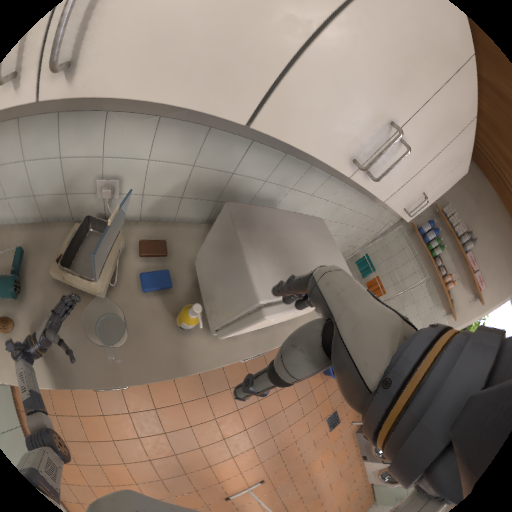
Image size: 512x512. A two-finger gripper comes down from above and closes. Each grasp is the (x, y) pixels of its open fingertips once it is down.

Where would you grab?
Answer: [[184, 311], [204, 313]]

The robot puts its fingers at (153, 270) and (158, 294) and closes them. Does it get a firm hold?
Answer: Yes

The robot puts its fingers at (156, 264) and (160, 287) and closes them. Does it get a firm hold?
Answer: No

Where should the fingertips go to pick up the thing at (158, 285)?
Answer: [[155, 270], [158, 293]]

